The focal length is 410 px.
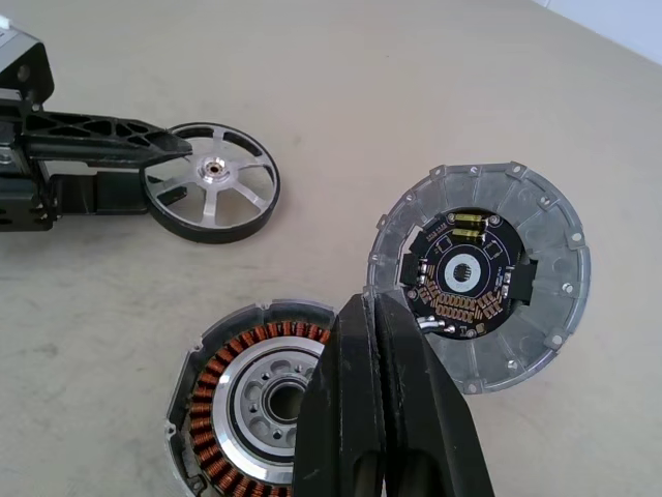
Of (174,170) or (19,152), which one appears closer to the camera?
(19,152)

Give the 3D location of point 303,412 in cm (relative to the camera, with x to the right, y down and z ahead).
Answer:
(-0.4, 2.7, 6.7)

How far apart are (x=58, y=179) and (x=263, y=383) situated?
0.163m

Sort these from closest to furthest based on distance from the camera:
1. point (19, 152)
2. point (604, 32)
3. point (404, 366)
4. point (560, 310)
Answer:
point (404, 366) < point (560, 310) < point (19, 152) < point (604, 32)

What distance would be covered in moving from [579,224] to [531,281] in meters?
0.024

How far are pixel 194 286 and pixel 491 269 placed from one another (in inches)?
6.14

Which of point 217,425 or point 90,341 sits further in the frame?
point 90,341

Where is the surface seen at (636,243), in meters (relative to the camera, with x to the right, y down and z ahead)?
(0.220, -0.001, 0.286)

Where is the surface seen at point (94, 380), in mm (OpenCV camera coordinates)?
(-107, 62, 187)

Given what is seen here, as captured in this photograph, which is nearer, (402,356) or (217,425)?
(402,356)

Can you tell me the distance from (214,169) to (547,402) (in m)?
0.224

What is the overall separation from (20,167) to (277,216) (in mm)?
140

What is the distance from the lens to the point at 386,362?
76 millimetres

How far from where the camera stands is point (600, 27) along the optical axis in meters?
0.558

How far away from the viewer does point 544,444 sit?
0.183 meters

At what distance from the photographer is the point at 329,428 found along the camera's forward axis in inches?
2.45

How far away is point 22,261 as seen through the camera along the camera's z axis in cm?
22.8

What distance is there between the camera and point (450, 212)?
16.9 cm

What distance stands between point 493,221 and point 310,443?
0.122 meters

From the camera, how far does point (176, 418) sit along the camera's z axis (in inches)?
6.02

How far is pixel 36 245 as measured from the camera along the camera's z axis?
0.775ft

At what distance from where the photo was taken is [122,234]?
24.9 cm

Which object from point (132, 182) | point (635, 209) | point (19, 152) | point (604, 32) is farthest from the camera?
point (604, 32)
